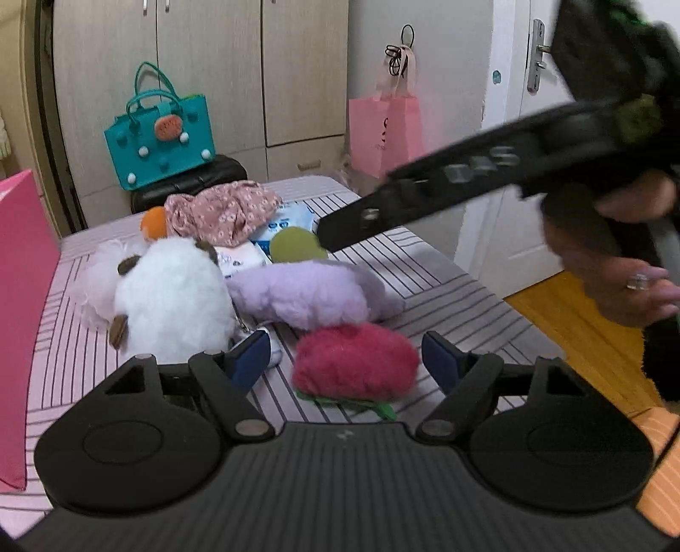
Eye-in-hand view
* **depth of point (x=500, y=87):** 62.5 cm
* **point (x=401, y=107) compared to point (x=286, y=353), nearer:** point (x=286, y=353)
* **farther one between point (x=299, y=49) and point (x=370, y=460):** point (x=299, y=49)
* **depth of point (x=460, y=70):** 65.9 cm
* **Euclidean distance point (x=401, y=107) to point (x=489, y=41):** 31.5 cm
